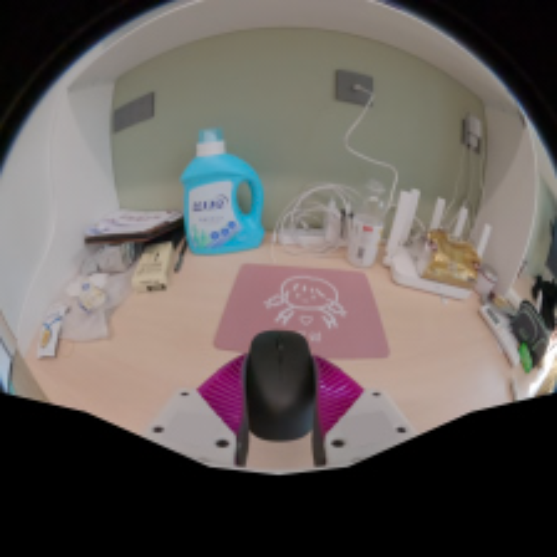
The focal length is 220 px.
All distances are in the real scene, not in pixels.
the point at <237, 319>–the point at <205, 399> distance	245 mm
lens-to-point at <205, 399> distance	89 mm
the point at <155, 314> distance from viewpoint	329 mm
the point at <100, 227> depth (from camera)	443 mm
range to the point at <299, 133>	413 mm
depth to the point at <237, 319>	332 mm
